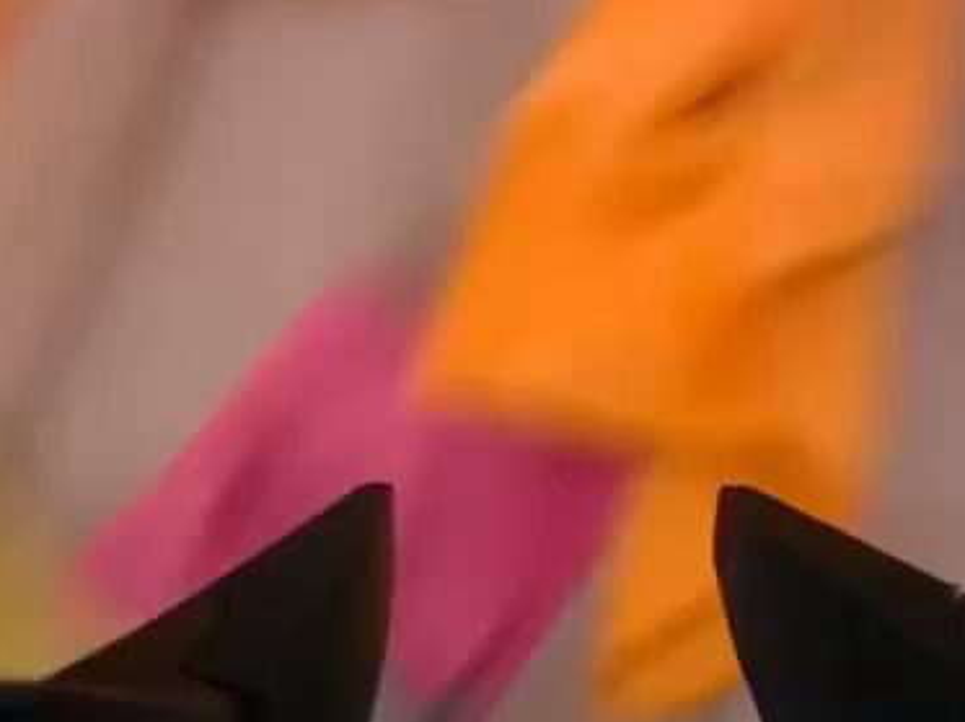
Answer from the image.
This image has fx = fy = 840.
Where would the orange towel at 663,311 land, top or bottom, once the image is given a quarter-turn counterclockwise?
top
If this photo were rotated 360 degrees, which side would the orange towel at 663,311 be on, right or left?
right
